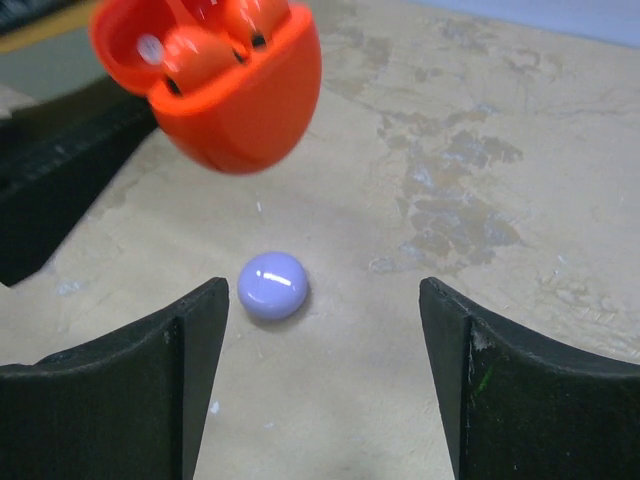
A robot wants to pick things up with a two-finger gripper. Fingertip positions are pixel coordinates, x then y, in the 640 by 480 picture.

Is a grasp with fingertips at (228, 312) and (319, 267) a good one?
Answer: Yes

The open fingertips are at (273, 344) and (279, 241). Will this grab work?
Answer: Yes

